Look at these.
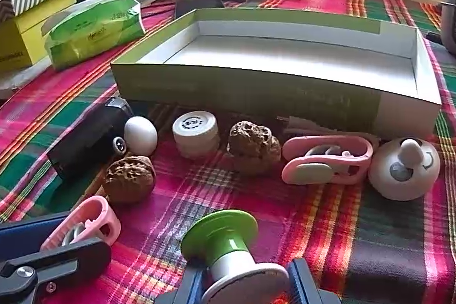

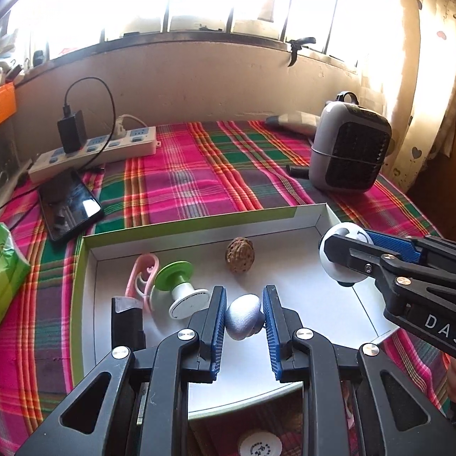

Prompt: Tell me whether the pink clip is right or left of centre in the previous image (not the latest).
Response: Right.

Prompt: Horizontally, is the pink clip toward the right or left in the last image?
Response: Left.

